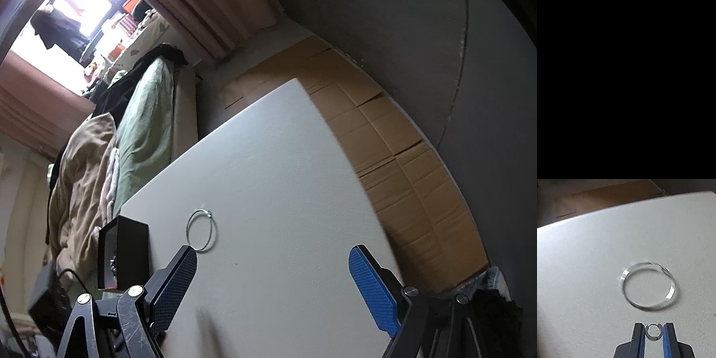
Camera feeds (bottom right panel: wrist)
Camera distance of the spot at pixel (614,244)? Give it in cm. 21.3 centimetres
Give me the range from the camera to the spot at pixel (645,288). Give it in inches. 6.9 inches
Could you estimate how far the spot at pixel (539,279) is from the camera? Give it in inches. 7.4 inches
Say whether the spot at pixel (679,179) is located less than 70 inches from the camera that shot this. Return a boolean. true
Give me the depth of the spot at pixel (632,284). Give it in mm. 179 millimetres
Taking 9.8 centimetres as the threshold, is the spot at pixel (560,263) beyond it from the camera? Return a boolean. true
